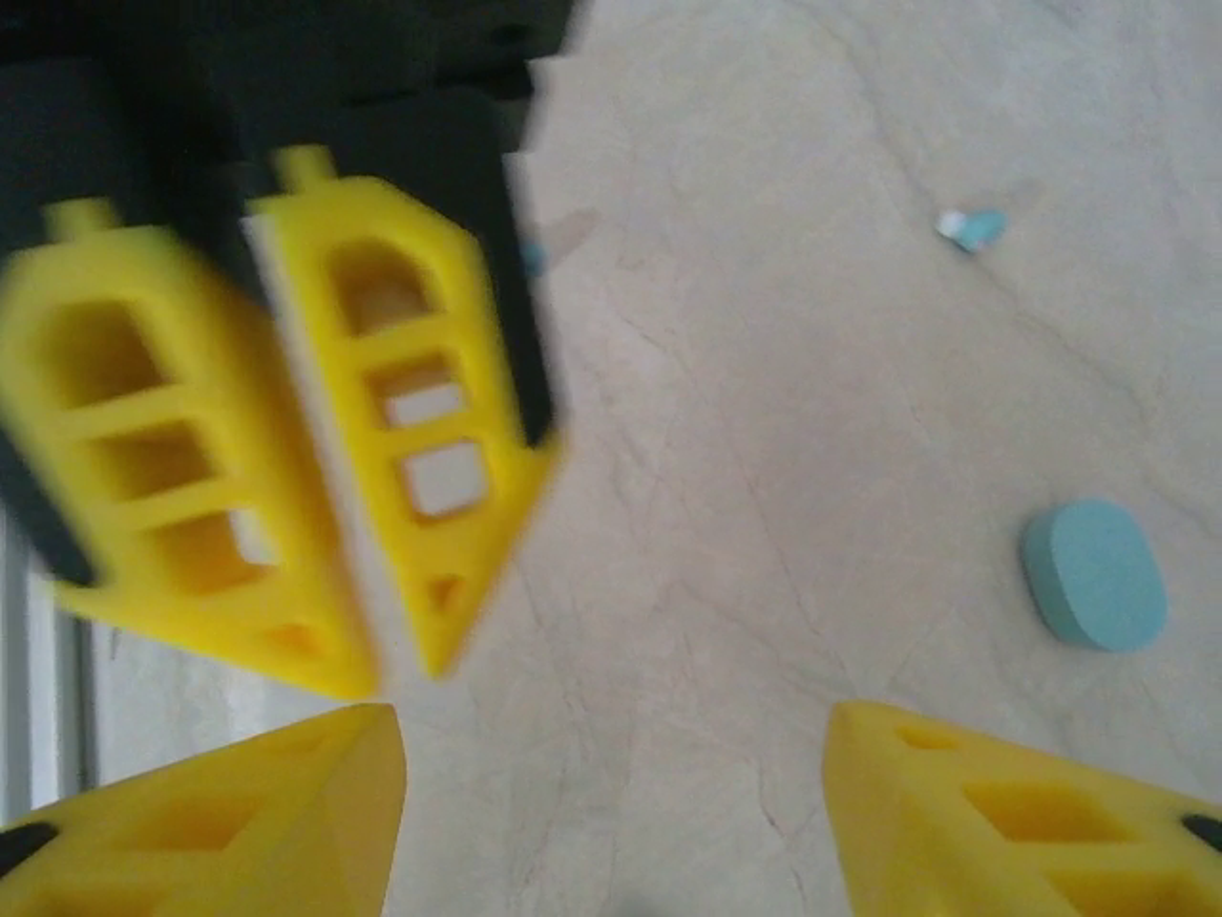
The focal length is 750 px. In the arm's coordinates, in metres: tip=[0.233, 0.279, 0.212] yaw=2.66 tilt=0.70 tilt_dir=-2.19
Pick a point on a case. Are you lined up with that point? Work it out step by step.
Case: at (1093, 575)
Going straight down, the gripper lands at: (552, 677)
Offset right in the picture ~ 0.205 m
Offset up in the picture ~ 0.036 m
Picture right, in the arm's axes = (cos(yaw), sin(yaw)) = (cos(2.66), sin(2.66)) = (-0.886, 0.463)
Picture up, in the arm's axes = (-sin(yaw), cos(yaw)) = (-0.463, -0.886)
Move = offset right * picture right + offset up * picture up = 0.205 * (-0.886, 0.463) + 0.036 * (-0.463, -0.886) = (-0.198, 0.063) m
Target = tip + move = (0.233, 0.279) + (-0.198, 0.063) = (0.035, 0.342) m
Distance to move = sqrt((-0.198)**2 + 0.063**2) = 0.208 m
Lined up (within 0.02 m)? 0.208 >= 0.02, so no
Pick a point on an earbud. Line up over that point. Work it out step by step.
Earbud: at (972, 230)
Going straight down, the gripper lands at: (552, 677)
Offset right in the picture ~ 0.182 m
Offset up in the picture ~ 0.188 m
Picture right, in the arm's axes = (cos(yaw), sin(yaw)) = (cos(2.66), sin(2.66)) = (-0.886, 0.463)
Picture up, in the arm's axes = (-sin(yaw), cos(yaw)) = (-0.463, -0.886)
Move = offset right * picture right + offset up * picture up = 0.182 * (-0.886, 0.463) + 0.188 * (-0.463, -0.886) = (-0.248, -0.082) m
Target = tip + move = (0.233, 0.279) + (-0.248, -0.082) = (-0.015, 0.197) m
Distance to move = sqrt((-0.248)**2 + (-0.082)**2) = 0.261 m
Lined up to begin with (within 0.02 m)? 0.261 >= 0.02, so no
